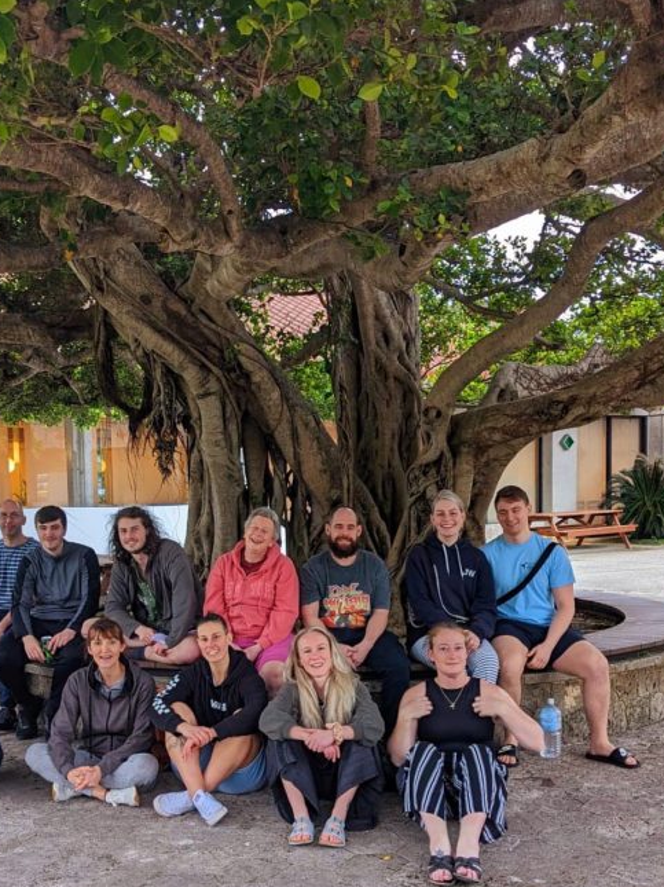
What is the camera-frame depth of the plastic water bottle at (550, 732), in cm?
510.5
